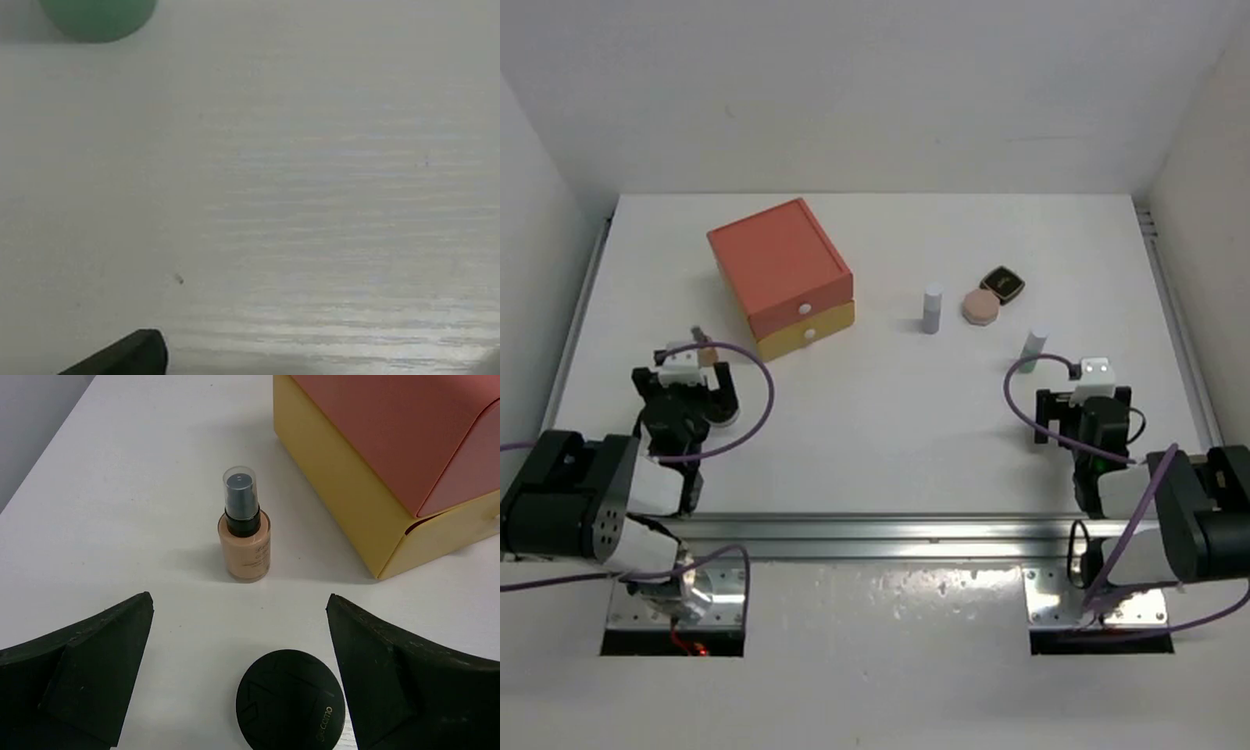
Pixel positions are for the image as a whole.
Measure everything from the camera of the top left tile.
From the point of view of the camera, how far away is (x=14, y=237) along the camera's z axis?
16.2 cm

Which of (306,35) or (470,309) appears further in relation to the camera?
(306,35)

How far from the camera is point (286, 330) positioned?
0.153 metres

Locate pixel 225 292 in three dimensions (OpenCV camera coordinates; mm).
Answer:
(-6, 25, 156)

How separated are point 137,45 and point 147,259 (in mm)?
57

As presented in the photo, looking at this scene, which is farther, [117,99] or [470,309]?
[117,99]

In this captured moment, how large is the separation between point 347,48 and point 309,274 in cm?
6.3

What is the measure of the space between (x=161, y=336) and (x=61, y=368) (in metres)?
0.023

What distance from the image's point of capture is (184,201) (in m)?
0.164

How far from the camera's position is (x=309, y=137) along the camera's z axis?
16.8 cm

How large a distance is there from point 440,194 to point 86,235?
88mm

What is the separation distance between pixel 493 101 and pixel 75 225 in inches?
4.41

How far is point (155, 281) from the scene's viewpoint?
158 mm

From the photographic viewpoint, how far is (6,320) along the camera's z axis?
0.156 m

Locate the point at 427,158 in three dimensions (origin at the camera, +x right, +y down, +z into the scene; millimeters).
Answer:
(46, -8, 166)

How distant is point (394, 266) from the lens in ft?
0.514

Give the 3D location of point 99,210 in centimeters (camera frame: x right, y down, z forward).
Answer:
(-3.6, 0.6, 16.4)

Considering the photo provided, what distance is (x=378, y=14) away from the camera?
17.9 centimetres

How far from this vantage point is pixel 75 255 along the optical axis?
0.528 ft

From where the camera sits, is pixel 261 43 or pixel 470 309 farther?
pixel 261 43

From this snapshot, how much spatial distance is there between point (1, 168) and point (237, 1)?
7.3 cm
